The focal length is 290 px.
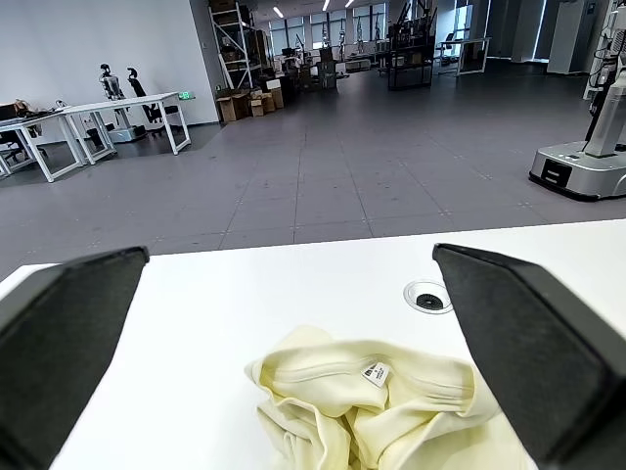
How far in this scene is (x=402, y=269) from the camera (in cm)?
44.3

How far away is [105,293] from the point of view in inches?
3.08

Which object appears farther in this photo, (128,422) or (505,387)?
(128,422)

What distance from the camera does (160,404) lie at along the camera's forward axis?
1.027 feet

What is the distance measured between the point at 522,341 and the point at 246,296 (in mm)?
408

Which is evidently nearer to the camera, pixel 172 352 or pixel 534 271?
pixel 534 271

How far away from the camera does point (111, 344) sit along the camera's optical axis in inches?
3.18

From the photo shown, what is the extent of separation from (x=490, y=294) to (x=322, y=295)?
355 millimetres

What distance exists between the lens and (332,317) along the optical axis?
1.261 feet

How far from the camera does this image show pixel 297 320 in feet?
1.275

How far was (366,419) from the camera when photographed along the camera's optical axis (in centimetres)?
24.5

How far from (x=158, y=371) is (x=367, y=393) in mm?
250

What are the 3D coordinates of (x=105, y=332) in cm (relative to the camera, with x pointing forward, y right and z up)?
(7.8, -5.5, -2.2)

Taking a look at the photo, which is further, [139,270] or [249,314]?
[249,314]

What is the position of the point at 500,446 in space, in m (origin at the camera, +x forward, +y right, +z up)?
(0.225, 0.143, -0.150)

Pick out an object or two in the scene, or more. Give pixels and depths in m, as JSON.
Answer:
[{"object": "T-shirt", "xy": [381, 412], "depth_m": 0.243}]

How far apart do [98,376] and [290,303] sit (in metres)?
0.345

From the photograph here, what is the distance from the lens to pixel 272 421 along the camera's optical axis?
0.273 meters
